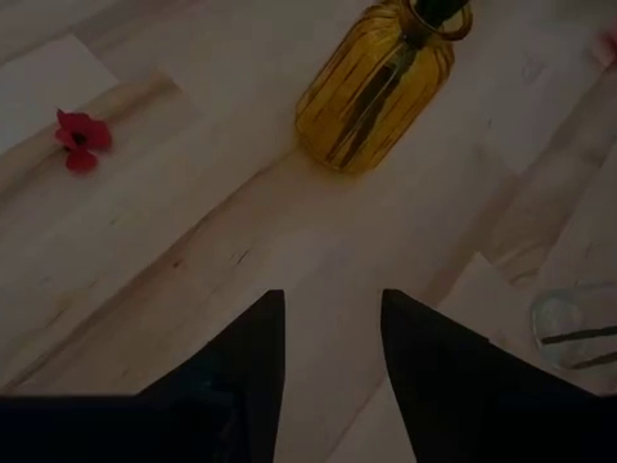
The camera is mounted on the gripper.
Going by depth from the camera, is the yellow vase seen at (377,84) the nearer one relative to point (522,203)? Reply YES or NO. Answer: YES
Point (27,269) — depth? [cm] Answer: 20.1cm or so.
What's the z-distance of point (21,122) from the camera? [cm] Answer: 21.9cm, roughly.
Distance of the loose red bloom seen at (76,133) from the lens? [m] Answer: The camera is 0.222m from the loose red bloom seen at (76,133).
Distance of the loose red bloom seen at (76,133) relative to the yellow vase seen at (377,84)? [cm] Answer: About 16.3cm.
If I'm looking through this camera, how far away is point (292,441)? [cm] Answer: Depth: 21.9cm.
